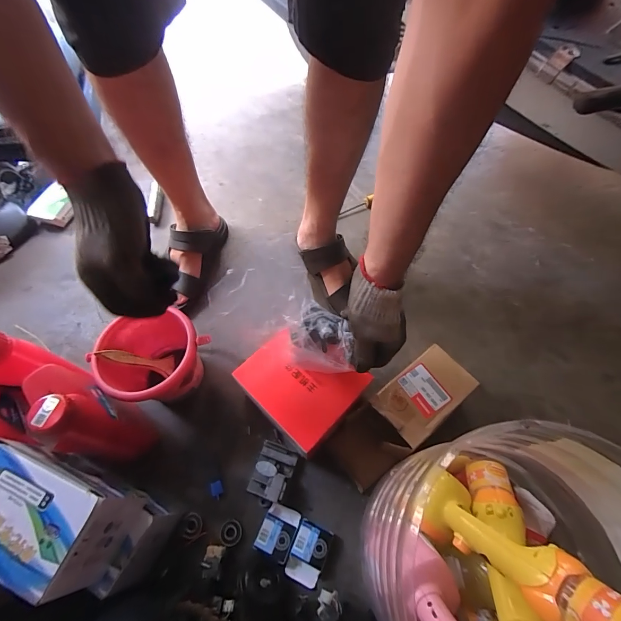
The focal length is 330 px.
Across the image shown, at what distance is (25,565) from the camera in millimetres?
298

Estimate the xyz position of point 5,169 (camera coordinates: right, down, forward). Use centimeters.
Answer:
(-78.2, -36.2, 83.6)

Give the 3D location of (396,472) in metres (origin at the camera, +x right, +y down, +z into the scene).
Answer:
(0.111, 0.209, 0.422)

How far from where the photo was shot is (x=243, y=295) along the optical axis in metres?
0.689

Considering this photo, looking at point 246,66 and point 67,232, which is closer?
point 67,232

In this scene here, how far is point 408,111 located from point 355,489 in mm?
493

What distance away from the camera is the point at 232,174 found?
2.885 feet

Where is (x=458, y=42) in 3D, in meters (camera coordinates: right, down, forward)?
(0.097, -0.175, 0.214)

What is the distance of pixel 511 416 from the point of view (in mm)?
549

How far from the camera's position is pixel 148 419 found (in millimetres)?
542

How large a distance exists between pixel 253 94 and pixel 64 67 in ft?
2.994

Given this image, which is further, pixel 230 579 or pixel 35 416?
pixel 230 579

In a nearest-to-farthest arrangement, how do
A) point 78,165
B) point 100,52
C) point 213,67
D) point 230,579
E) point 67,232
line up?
1. point 78,165
2. point 100,52
3. point 230,579
4. point 67,232
5. point 213,67

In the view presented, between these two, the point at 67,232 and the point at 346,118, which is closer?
the point at 346,118

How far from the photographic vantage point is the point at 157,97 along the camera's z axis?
451 mm

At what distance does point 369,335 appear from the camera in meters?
0.365

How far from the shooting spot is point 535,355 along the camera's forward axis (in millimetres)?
612

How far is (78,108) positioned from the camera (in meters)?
0.270

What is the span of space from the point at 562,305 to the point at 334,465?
21.87 inches

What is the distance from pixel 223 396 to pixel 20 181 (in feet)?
2.690

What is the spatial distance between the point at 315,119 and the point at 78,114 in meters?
0.300

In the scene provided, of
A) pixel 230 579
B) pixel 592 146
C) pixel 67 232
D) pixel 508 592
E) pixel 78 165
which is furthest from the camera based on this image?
pixel 67 232

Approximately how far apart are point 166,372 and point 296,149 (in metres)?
0.710
